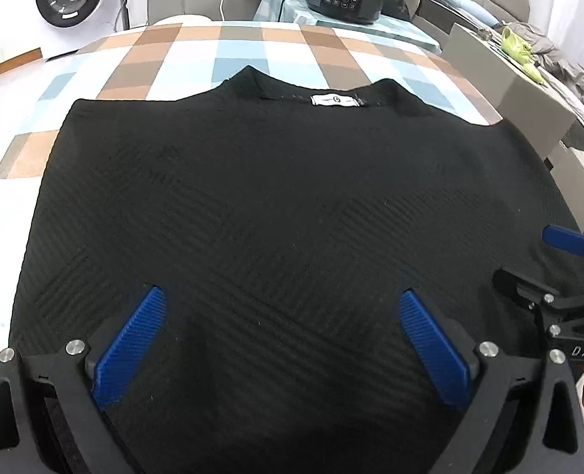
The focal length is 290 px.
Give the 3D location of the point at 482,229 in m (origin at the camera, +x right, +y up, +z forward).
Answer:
(0.164, 0.002, 0.207)

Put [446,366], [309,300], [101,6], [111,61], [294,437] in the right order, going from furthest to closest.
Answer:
[101,6]
[111,61]
[309,300]
[294,437]
[446,366]

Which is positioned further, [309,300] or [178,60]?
[178,60]

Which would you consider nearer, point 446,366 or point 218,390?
point 446,366

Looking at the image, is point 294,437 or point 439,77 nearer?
point 294,437

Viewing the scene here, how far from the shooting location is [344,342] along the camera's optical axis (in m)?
0.140

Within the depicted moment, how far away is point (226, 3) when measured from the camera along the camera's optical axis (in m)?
1.034

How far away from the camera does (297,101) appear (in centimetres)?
26.5

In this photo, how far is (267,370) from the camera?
127 mm

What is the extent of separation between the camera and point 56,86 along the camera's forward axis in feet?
0.800

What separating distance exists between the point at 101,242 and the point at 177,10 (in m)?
1.520

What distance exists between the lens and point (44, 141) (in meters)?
0.199

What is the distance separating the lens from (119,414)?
0.097 meters

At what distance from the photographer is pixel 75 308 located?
119 mm

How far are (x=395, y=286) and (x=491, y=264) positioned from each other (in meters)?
0.100

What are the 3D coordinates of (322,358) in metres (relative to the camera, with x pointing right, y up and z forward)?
(0.016, -0.061, 0.134)

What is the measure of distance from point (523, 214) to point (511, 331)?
0.142 m

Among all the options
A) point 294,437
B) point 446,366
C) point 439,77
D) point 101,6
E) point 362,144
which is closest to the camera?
point 446,366

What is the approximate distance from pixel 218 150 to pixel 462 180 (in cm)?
22.1

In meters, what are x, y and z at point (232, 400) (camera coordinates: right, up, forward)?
(-0.026, -0.077, 0.116)

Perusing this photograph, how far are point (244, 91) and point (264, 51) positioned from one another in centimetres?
15.1

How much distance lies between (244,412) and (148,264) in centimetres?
9.3

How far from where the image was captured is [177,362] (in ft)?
0.397
